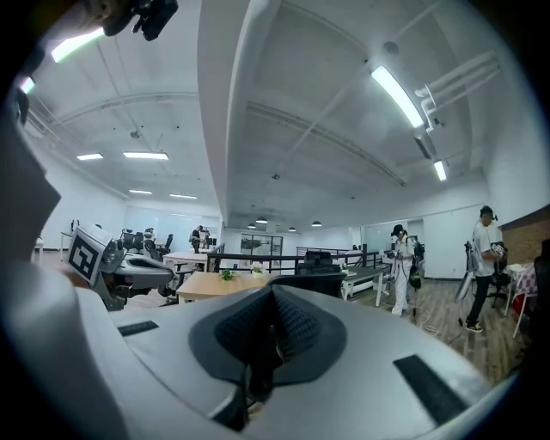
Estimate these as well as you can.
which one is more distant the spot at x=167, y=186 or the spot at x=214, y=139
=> the spot at x=167, y=186
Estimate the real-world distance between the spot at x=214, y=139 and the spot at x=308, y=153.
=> about 2.51 meters
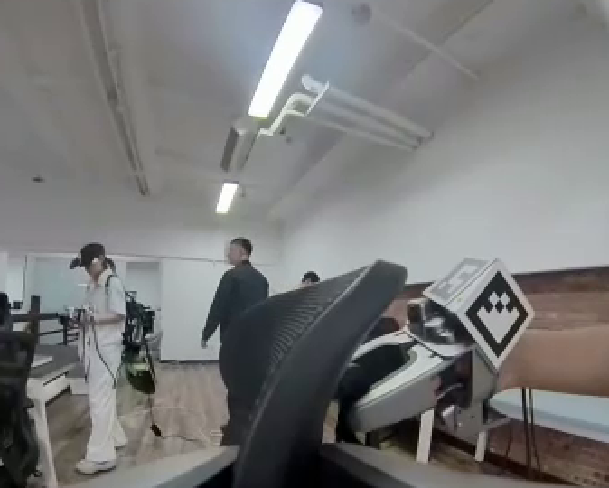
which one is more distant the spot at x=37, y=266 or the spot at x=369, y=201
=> the spot at x=37, y=266
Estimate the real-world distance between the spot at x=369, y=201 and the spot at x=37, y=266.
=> about 5.77 meters
